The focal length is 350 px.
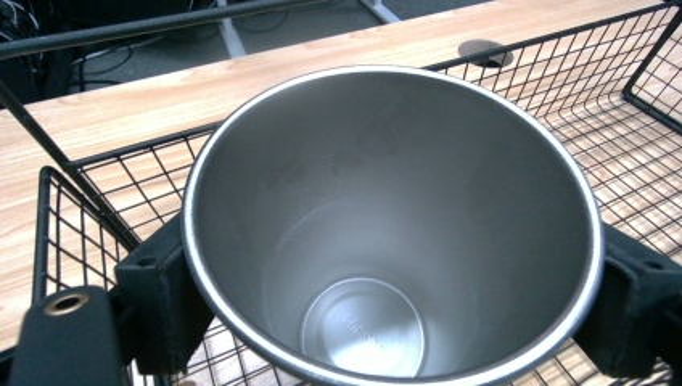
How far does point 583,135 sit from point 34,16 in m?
1.684

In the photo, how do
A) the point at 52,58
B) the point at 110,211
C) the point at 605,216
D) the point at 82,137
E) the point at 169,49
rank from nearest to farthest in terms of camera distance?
the point at 110,211
the point at 605,216
the point at 82,137
the point at 52,58
the point at 169,49

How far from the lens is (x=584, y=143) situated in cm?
24.3

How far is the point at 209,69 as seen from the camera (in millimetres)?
301

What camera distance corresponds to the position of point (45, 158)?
0.234 meters

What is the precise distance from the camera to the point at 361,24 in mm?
1617

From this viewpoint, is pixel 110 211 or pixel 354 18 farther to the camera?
pixel 354 18

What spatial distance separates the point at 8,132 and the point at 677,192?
0.451 metres

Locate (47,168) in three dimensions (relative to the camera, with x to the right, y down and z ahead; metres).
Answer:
(-0.103, -0.009, 0.121)

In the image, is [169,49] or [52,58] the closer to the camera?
[52,58]

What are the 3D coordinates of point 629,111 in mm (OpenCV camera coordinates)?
(222, -63, 266)

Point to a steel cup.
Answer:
(391, 224)

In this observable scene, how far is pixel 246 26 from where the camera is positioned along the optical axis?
1609 mm

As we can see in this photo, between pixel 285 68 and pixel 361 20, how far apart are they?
152.9cm

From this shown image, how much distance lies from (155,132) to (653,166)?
1.126 ft

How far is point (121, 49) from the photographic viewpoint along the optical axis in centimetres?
151.6

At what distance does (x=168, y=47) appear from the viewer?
1.525 metres

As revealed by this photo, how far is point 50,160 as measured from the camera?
0.767ft
